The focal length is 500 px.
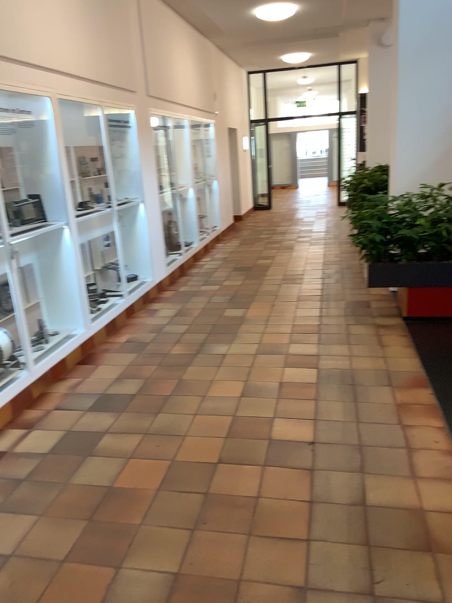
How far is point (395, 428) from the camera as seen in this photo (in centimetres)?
291

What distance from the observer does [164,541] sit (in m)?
2.18

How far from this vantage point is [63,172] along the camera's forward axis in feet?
13.7

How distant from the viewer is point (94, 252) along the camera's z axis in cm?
484

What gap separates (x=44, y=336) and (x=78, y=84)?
2124mm

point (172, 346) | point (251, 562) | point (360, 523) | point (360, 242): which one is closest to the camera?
point (251, 562)

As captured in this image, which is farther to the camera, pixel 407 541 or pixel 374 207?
pixel 374 207

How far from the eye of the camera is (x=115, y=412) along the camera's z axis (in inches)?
131

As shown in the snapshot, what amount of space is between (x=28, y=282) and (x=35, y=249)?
0.34m

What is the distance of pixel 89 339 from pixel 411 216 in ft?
10.2

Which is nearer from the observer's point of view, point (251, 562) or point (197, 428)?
point (251, 562)

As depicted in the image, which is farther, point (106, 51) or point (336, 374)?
point (106, 51)

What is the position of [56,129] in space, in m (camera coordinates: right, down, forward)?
(-1.37, -1.34, 4.06)

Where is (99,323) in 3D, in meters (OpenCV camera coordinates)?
(-1.20, 0.26, 4.77)

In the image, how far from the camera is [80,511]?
7.89 ft

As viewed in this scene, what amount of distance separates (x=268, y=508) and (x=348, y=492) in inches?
15.8

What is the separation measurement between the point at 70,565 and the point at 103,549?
14 cm

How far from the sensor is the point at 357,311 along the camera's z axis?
16.0 ft

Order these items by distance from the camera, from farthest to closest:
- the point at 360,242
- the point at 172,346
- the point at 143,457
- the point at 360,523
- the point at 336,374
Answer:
the point at 360,242
the point at 172,346
the point at 336,374
the point at 143,457
the point at 360,523

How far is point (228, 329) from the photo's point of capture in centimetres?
470

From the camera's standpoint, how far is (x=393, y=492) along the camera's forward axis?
238 cm

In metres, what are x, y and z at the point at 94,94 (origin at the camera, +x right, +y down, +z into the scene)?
(-1.17, -1.79, 4.46)

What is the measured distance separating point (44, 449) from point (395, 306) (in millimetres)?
3461
